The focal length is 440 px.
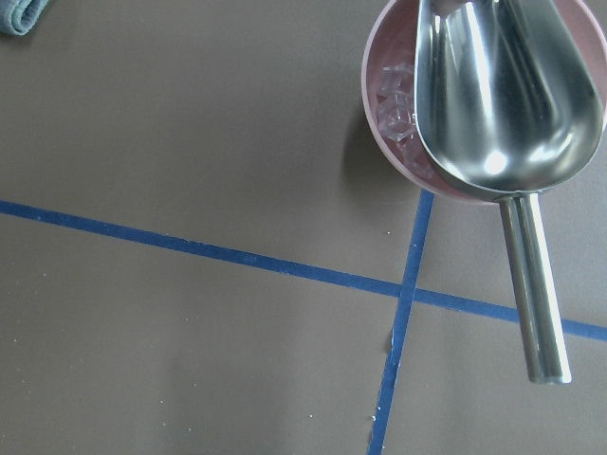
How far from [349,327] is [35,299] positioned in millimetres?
242

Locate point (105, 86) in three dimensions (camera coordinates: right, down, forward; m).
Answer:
(-0.155, -0.109, 0.341)

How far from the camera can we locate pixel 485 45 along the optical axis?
257 millimetres

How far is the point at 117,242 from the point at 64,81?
133 millimetres

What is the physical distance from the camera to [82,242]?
33.7 cm

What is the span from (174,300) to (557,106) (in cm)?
28.3

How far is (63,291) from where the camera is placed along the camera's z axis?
0.336m

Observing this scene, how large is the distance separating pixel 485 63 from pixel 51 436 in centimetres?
40.0

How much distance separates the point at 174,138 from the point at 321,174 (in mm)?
117

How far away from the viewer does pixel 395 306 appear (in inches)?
12.88

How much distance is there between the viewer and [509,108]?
250 millimetres

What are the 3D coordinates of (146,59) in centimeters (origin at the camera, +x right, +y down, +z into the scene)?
(-12.3, -13.0, 34.1)

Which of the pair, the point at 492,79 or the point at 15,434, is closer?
the point at 492,79

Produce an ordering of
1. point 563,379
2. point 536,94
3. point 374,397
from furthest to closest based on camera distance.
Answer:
1. point 374,397
2. point 536,94
3. point 563,379

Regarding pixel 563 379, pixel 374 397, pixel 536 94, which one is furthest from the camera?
pixel 374 397

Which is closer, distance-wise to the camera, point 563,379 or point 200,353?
point 563,379

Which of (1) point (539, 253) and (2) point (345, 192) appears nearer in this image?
(1) point (539, 253)

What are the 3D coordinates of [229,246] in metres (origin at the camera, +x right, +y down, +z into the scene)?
(-0.057, 0.016, 0.333)

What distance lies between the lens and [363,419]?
325 mm

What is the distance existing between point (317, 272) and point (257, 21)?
0.199 m

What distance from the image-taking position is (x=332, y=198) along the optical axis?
332 mm

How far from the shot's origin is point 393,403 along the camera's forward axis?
1.064ft

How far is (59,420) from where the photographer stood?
33.3cm
